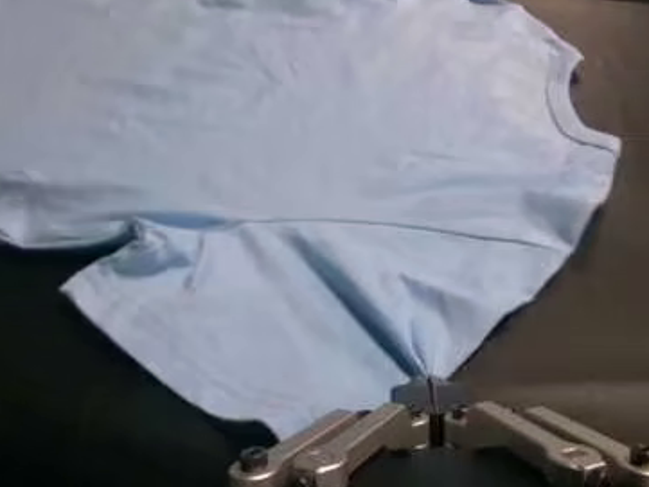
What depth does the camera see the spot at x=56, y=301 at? approximately 0.298 m
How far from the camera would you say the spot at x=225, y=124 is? approximately 0.412 m
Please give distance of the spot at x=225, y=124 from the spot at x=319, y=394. approximately 0.216 m
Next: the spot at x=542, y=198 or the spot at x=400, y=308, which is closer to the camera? the spot at x=400, y=308
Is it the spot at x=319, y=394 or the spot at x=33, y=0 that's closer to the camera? the spot at x=319, y=394
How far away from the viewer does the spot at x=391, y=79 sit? approximately 0.460 m
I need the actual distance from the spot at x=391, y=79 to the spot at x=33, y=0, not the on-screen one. approximately 0.332 m
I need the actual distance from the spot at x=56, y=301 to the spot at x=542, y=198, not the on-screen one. approximately 0.263 m
